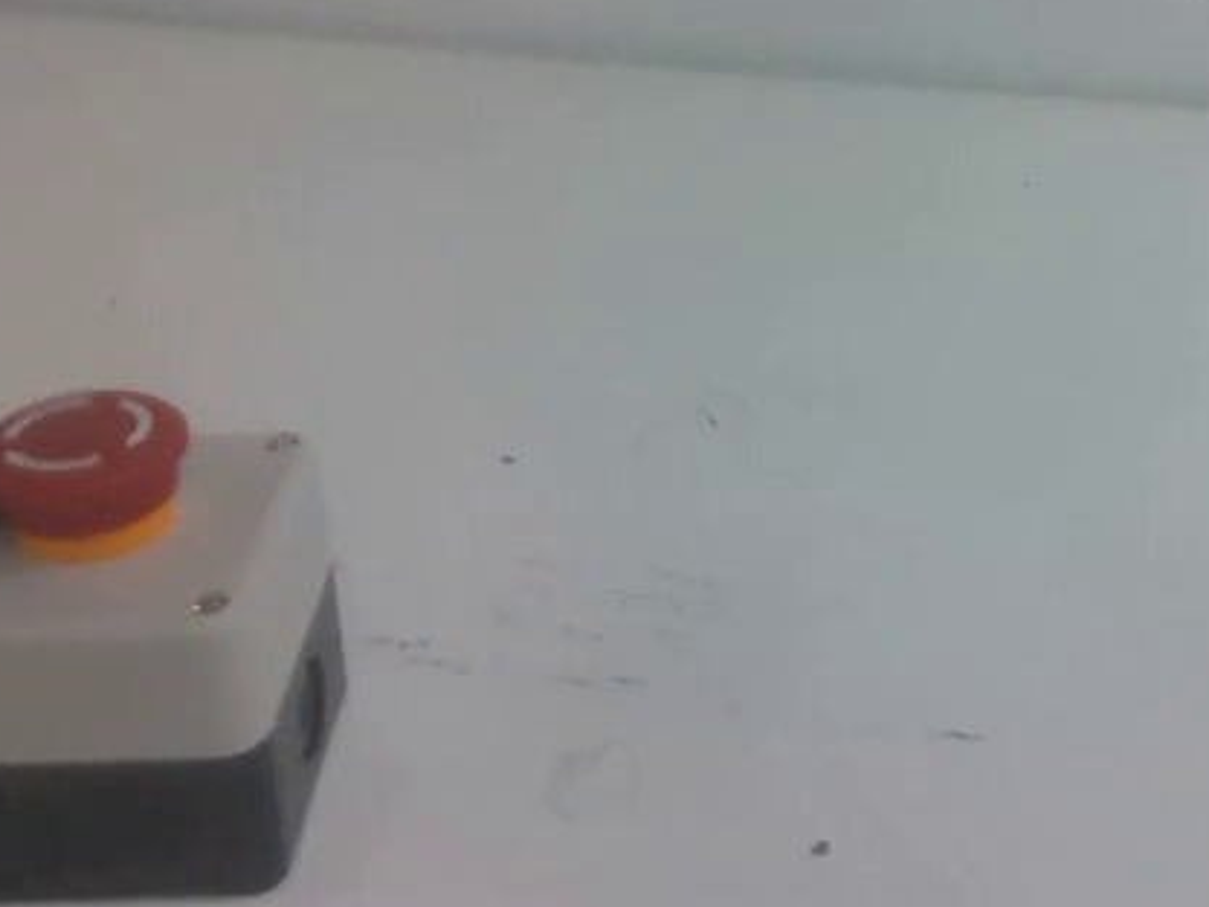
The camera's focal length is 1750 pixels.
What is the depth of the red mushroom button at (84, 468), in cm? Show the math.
Physical size ≈ 3.4 cm
Opposite edges: (84, 392), (84, 560)
Apparent size = 560 − 392 = 168 px
Distance from the camera = focal length × physical size / apparent size = 1750 × 3.4 / 168 = 35.4 cm
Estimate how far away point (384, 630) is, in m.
0.41
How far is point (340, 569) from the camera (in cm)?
43.6
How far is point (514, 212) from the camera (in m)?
0.63
